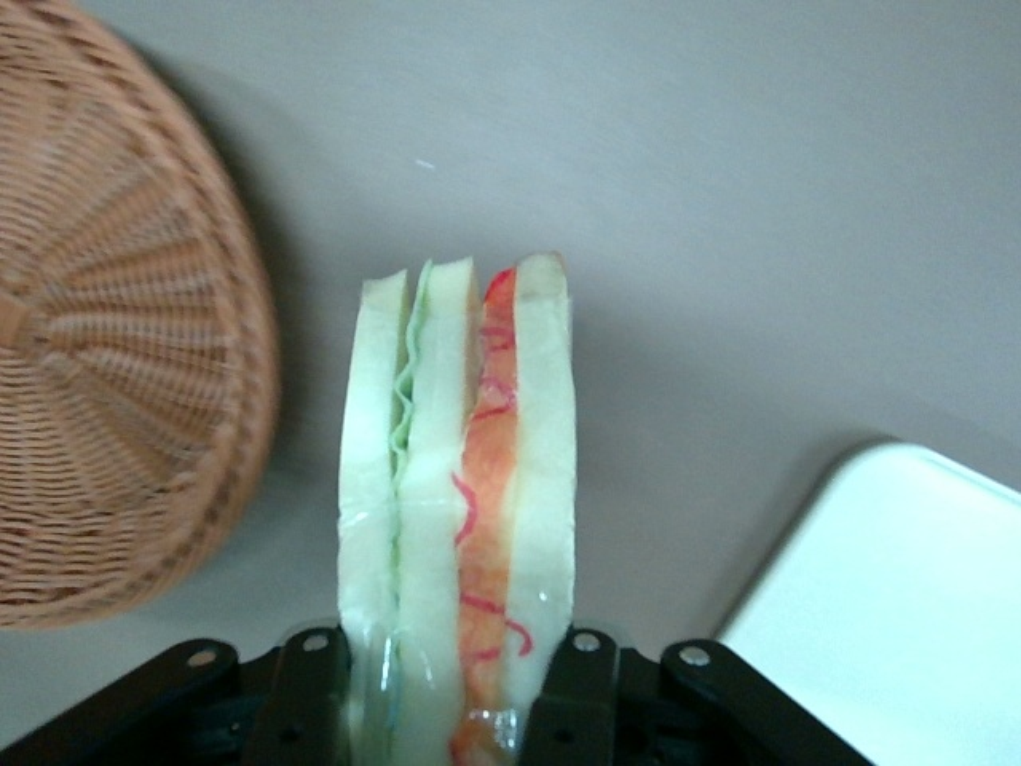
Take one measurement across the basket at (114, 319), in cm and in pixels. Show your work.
Physical size: about 23.0 cm
Edge pixels: (139, 59), (139, 602)
Size in the image = 602 - 59 = 543 px
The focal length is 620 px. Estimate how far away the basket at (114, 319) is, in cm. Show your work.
Depth = focal length * physical size / size in the image = 620 * 23.0 / 543 = 26.3 cm
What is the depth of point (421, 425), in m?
0.134
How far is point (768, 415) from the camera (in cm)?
30.3
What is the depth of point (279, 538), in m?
0.333
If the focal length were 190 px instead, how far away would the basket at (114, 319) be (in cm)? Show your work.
Depth = focal length * physical size / size in the image = 190 * 23.0 / 543 = 8.0 cm
